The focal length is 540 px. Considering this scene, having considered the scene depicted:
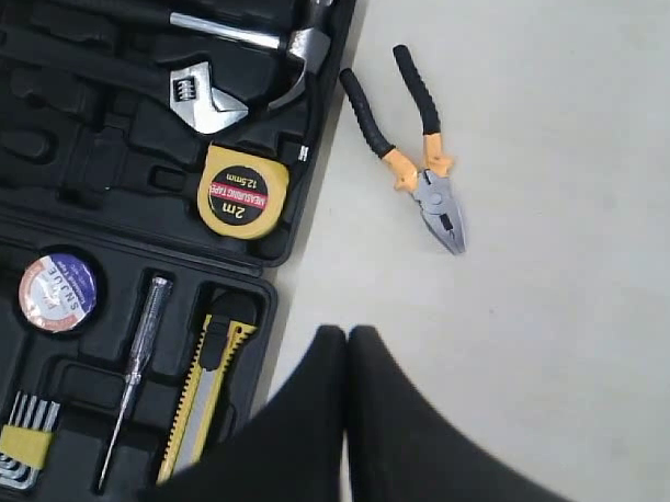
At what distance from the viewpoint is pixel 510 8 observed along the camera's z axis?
394mm

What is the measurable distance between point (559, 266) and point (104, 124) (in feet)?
1.11

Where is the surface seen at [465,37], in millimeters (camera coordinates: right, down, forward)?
(95, -156, 393)

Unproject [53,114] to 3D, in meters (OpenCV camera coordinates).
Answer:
(-0.197, -0.096, 0.377)

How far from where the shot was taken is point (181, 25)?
1.217ft

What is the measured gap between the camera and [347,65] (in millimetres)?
392

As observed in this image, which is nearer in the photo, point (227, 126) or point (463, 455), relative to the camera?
point (463, 455)

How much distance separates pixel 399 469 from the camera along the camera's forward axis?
0.06m

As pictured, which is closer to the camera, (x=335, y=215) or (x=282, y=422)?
(x=282, y=422)

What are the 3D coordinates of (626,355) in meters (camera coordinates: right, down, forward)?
(0.199, 0.071, 0.378)

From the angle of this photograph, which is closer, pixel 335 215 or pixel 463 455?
pixel 463 455

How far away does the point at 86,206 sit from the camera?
36.7cm

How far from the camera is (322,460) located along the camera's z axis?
0.218 feet

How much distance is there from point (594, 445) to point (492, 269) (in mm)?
135

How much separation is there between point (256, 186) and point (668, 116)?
297mm

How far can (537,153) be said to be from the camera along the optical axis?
387 millimetres

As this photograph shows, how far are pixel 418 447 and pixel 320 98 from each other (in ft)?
1.05

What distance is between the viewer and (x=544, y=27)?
0.39m

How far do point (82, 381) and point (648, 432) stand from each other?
15.11 inches

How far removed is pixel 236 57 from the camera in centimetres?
36.9

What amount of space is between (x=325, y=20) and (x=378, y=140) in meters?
0.09
